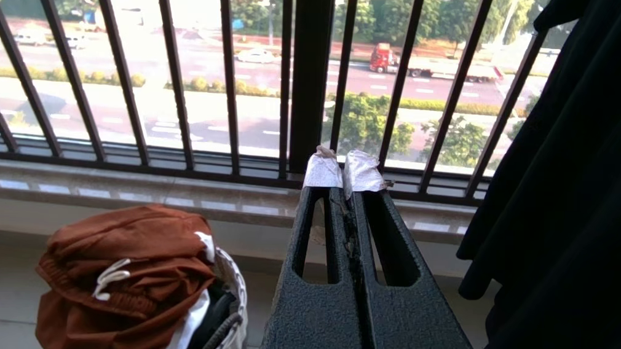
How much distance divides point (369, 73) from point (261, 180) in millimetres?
411

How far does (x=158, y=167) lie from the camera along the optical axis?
1.082 metres

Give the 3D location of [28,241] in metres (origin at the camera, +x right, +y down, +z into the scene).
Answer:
(-0.888, 0.212, 1.233)

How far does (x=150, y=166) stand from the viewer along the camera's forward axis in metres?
1.081

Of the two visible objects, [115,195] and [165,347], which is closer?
[165,347]

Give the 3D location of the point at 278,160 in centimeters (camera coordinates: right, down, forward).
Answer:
(-8.4, -3.8, 106.7)

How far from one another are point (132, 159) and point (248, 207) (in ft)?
1.138

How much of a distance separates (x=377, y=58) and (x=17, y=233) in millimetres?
1202

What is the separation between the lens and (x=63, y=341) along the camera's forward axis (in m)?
0.623

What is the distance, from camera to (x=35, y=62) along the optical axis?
3.071 feet

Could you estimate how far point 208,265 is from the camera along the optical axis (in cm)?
76.4

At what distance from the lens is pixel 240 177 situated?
1.093 metres

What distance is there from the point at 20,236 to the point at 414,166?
1224 mm

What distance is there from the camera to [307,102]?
0.941 meters

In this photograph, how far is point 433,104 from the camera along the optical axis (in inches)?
37.84

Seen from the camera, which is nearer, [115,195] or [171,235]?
[171,235]

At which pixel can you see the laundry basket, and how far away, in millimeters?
[229,324], 657 millimeters

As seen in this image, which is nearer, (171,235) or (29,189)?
(171,235)
